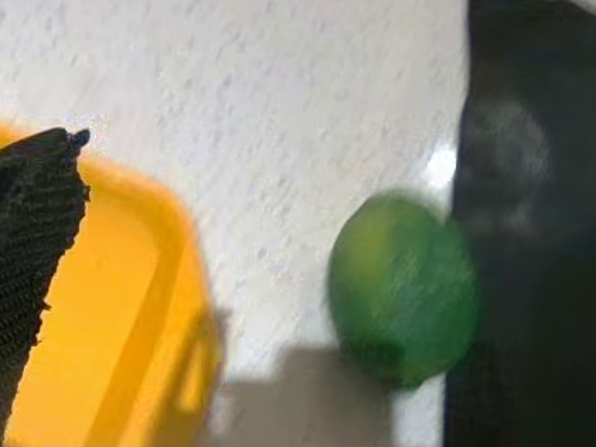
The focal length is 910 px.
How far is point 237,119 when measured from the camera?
440 mm

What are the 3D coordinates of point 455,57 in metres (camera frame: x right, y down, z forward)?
(0.084, -0.089, 0.484)

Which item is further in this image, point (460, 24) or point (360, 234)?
point (460, 24)

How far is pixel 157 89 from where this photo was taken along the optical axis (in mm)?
435

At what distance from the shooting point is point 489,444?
410mm

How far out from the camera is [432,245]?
1.223ft

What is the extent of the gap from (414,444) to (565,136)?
0.189m

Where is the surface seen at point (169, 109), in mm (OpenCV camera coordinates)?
(-60, -54, 433)

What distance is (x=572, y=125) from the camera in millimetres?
485

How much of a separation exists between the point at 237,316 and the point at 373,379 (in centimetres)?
6.7

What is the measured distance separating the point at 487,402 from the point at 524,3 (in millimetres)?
229

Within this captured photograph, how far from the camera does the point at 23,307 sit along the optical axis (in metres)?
0.107

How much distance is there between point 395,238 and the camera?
373 millimetres

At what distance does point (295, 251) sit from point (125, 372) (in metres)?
0.096

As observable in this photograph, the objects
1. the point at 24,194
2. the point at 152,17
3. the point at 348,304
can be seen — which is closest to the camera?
the point at 24,194

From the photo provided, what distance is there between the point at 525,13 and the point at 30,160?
1.435ft

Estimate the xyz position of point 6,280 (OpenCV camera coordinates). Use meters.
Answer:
(-0.032, 0.006, 0.102)

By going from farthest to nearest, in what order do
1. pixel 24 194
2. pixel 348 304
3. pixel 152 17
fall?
pixel 152 17, pixel 348 304, pixel 24 194

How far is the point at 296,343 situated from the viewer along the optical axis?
407 millimetres

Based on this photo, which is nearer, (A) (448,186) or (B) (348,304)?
(B) (348,304)

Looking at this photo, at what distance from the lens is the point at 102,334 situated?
390mm

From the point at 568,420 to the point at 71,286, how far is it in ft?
0.769

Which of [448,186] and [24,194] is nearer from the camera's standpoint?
[24,194]
